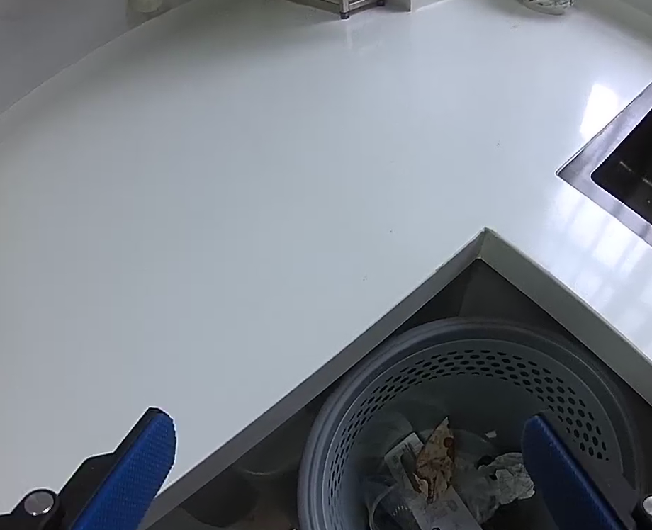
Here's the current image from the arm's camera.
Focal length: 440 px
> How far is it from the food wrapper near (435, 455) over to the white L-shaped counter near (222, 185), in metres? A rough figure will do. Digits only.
0.36
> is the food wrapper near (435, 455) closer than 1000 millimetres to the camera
Yep.
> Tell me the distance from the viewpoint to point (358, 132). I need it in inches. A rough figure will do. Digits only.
15
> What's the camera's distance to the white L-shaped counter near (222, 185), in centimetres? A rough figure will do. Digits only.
36
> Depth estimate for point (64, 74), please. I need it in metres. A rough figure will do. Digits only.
0.52
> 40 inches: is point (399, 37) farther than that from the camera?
Nope.
